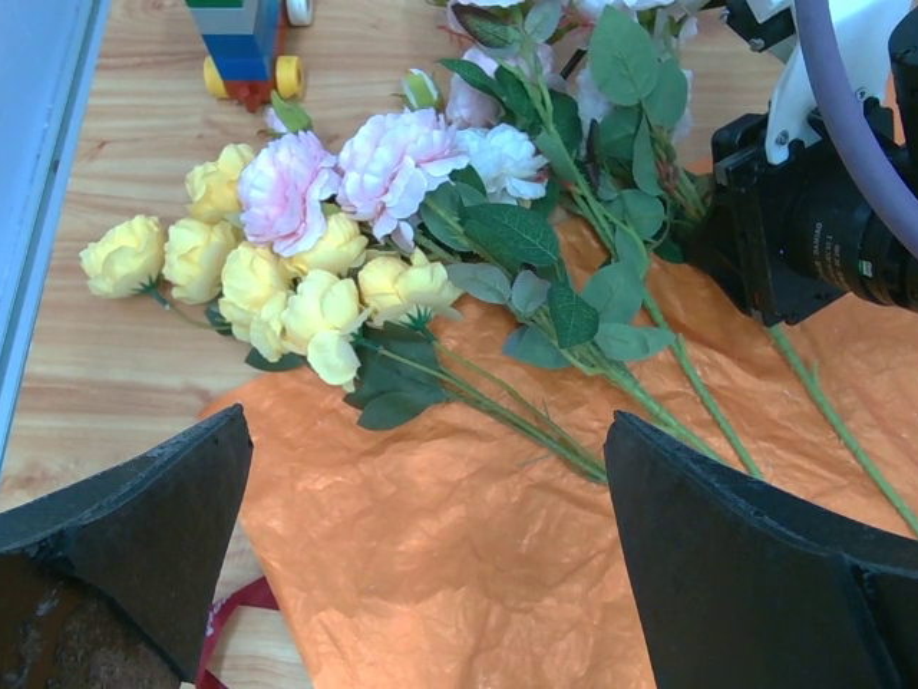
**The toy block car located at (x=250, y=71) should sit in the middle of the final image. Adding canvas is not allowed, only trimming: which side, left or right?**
Right

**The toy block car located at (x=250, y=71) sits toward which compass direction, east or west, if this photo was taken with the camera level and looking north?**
West

